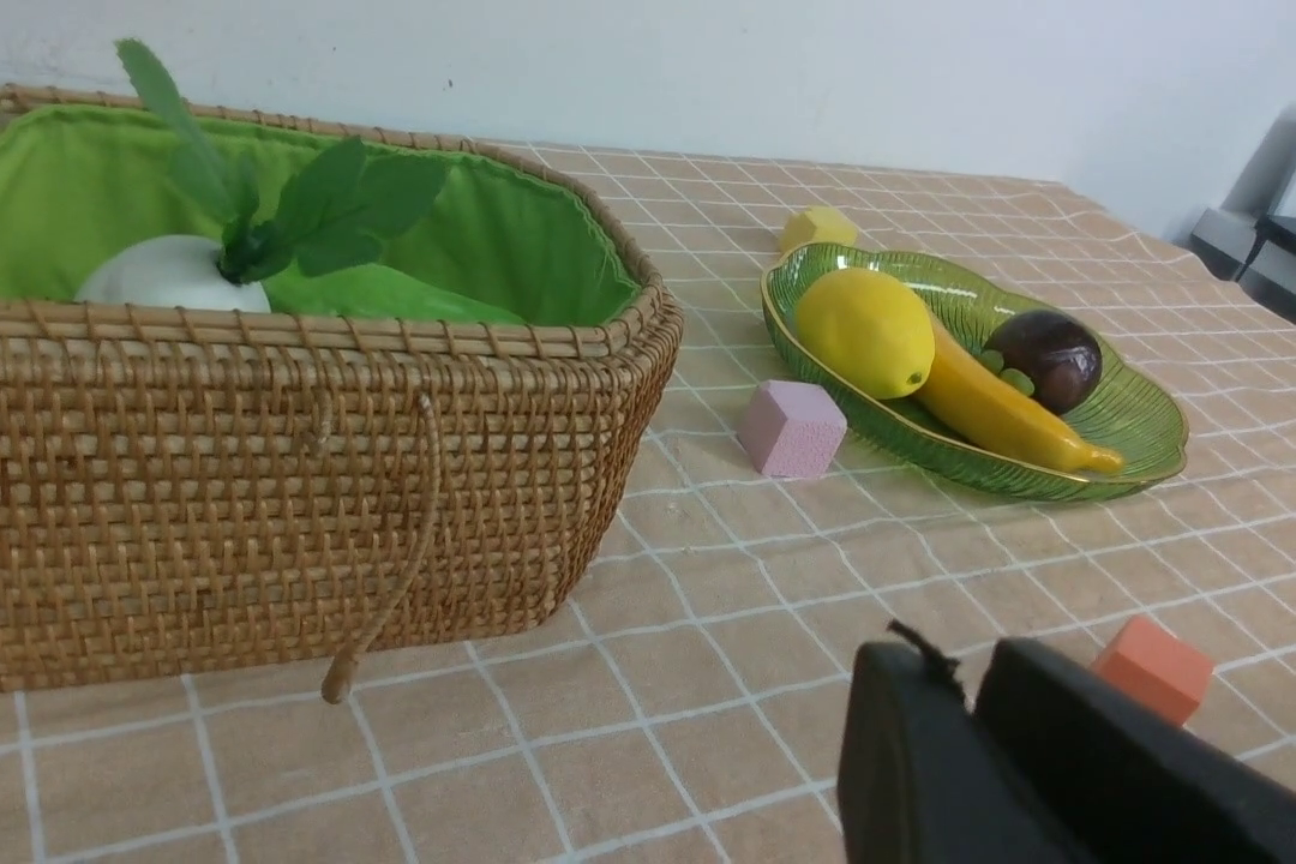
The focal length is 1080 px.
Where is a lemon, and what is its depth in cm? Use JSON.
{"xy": [861, 316], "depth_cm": 57.9}
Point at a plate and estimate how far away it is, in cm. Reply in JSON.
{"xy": [1128, 418], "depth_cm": 62.5}
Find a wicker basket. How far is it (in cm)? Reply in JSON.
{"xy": [147, 493], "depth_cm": 30.2}
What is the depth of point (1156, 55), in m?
1.071
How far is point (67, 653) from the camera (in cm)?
32.2
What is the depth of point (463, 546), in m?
0.356
